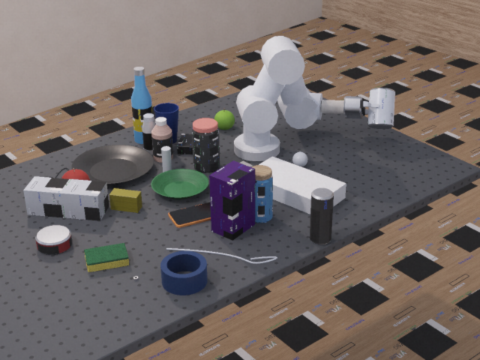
what is distance of the surface at (x=175, y=221) to the camera
(Unit: m) Just the number.
2.02
what is distance of the box at (x=67, y=198) to the camera
(Unit: m) Just the number.
2.02
I'd like to know which is nearer the camera: the surface at (x=121, y=147) or the surface at (x=252, y=67).
surface at (x=121, y=147)
Please report the distance between the lens and the bottle at (x=140, y=103). (Unit: m) Just the number.
2.35
How far off is the can at (x=384, y=109) from whoever took this picture? (Unit: m) Just the number.
2.31
Is the surface at (x=316, y=223) more than 0.9 m from where the picture was taken?
Yes.
